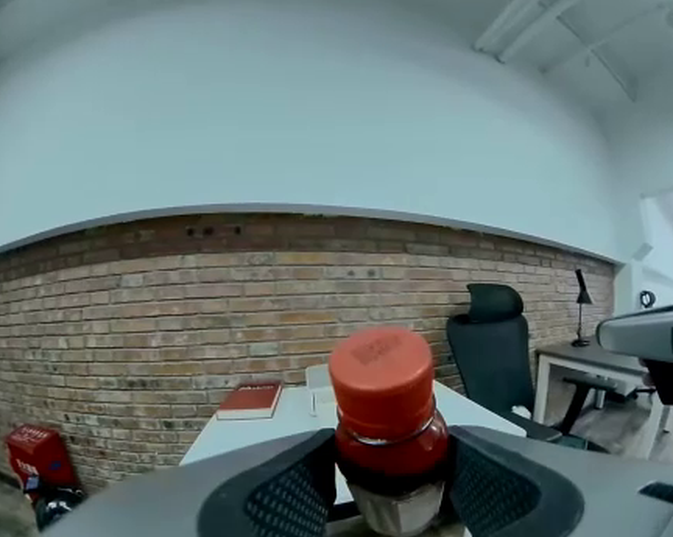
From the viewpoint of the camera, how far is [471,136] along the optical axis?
963 mm

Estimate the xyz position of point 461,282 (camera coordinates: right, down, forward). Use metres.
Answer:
(0.595, 0.052, 1.020)

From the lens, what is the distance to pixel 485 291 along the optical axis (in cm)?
84.7

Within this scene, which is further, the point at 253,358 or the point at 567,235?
the point at 567,235

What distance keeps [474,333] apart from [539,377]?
31.28 inches

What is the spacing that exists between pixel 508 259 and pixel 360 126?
1000 millimetres

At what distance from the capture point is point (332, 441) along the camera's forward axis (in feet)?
0.235

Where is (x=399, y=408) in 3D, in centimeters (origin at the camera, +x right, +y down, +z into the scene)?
(1.6, 3.7, 5.3)

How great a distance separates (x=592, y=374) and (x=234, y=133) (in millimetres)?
1855

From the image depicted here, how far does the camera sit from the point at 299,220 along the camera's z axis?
3.104ft

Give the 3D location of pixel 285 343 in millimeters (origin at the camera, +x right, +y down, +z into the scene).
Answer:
(-198, 276, 866)

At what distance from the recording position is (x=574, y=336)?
3.681ft

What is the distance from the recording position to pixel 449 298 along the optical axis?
99.6cm

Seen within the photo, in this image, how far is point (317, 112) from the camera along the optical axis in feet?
2.807

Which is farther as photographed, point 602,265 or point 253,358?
point 602,265

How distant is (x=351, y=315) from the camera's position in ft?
3.015

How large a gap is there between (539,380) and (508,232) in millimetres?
951

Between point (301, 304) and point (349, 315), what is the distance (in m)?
0.193

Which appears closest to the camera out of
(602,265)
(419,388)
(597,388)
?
(419,388)

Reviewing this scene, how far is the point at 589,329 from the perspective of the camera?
117.0cm

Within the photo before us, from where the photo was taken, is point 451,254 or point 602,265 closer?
point 451,254

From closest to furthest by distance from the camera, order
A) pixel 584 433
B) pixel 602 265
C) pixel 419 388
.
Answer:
pixel 419 388 < pixel 584 433 < pixel 602 265

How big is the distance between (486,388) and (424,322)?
38.7 cm
